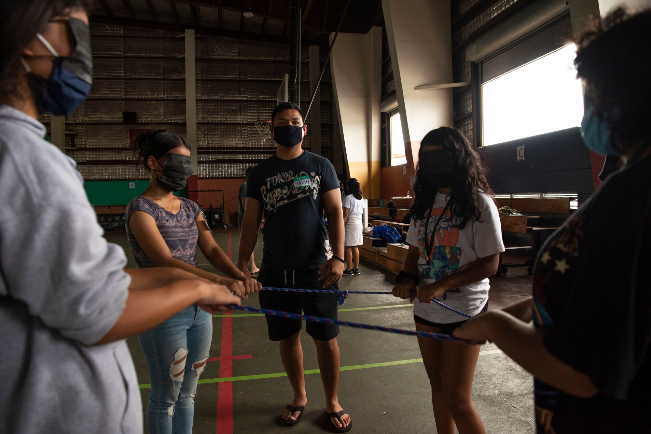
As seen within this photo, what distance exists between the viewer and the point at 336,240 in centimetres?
247

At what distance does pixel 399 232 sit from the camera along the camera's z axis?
28.1 feet

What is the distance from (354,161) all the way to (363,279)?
25.8 feet

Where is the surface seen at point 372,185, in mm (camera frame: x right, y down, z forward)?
(1733, -1144, 13891)

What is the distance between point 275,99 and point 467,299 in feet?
54.3

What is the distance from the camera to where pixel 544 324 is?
2.65 ft

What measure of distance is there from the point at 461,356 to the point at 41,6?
169cm

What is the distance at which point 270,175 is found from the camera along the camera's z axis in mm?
2432

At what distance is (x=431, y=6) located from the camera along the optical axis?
979 cm

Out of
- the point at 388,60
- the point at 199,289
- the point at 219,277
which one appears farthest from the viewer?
the point at 388,60

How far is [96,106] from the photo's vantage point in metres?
16.2

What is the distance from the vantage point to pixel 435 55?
9852mm

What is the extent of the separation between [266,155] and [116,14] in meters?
8.33

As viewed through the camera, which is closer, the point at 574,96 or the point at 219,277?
the point at 219,277

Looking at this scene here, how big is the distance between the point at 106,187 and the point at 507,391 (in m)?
17.6

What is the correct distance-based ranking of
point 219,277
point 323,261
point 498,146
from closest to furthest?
point 219,277
point 323,261
point 498,146

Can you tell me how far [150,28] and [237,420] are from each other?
1813cm

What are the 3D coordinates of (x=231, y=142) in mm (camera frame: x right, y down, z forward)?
(-4260, -3355, 17156)

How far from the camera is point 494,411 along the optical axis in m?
2.51

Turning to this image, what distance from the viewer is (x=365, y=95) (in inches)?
543

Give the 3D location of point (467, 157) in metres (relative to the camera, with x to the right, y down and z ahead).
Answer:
(0.68, -0.29, 1.83)

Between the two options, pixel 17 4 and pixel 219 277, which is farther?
pixel 219 277
